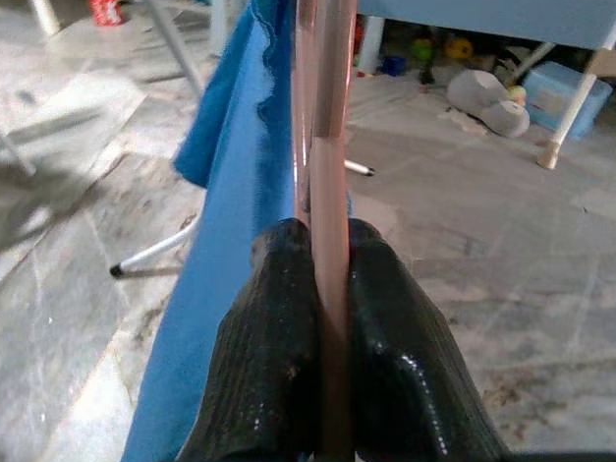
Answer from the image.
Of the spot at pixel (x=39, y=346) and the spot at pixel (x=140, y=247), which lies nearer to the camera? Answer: Pretty sure it's the spot at pixel (x=39, y=346).
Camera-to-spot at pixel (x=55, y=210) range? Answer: 105.4 cm.
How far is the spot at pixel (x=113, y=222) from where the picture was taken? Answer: Estimated at 104.9 cm.
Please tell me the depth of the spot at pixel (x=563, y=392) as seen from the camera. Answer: Somewhere near 86.4 cm.
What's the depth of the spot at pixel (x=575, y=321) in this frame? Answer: Around 98.8 cm.
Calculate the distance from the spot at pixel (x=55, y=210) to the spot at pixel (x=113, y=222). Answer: Around 16.0 cm.
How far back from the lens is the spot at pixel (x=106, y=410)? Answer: Estimated at 75.0 cm.
